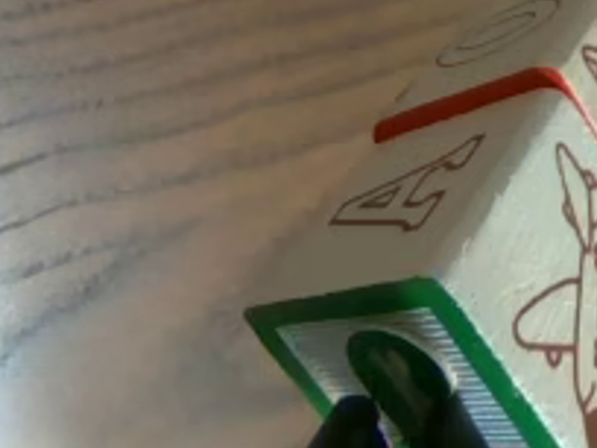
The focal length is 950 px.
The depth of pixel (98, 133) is 17.7 centimetres.
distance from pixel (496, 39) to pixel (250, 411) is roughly 13.8 centimetres
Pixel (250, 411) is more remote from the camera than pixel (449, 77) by 11.8 centimetres.
